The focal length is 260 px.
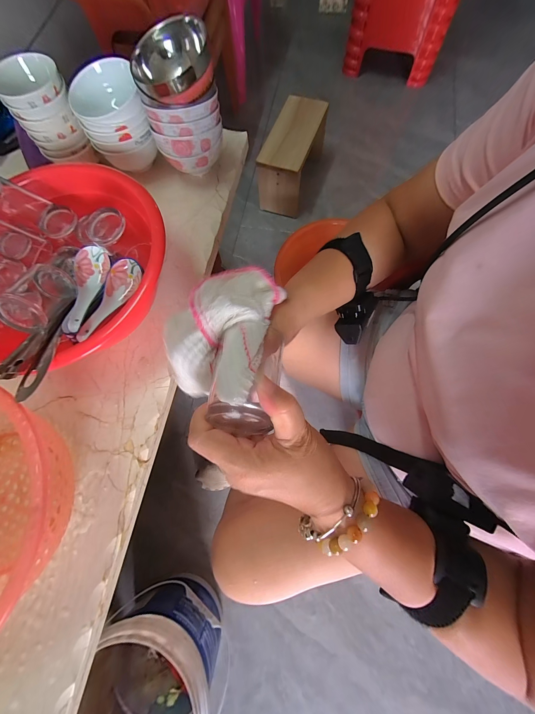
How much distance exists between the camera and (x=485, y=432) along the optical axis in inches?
6.66

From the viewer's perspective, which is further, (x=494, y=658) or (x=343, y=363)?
(x=343, y=363)

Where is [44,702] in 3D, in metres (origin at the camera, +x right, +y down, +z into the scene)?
(-0.242, 0.375, 0.282)

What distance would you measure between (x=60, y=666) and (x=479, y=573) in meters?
0.440

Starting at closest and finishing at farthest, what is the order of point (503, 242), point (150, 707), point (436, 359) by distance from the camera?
point (503, 242) < point (436, 359) < point (150, 707)

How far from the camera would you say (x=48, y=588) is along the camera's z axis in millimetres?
313

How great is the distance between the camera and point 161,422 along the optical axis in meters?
0.372

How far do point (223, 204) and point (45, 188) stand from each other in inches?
10.31

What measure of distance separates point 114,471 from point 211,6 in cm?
120.2

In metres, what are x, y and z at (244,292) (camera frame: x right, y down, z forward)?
(-0.019, -0.054, 0.218)

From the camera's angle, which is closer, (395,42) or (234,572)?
(234,572)

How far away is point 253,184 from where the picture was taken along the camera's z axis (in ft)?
3.405

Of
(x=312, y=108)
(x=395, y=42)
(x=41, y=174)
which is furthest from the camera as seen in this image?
(x=395, y=42)

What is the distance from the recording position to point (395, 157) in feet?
3.466

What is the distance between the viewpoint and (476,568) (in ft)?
0.629

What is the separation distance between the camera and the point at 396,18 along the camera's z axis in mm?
1025

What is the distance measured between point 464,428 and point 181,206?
507mm

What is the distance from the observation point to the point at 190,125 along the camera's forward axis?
1.229 ft

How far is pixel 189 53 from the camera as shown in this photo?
0.363m

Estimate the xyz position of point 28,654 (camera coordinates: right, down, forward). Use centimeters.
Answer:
(-27.2, 33.7, 29.5)

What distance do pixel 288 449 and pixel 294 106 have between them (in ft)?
3.703

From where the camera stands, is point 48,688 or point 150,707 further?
point 150,707

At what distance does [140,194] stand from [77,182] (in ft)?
0.392
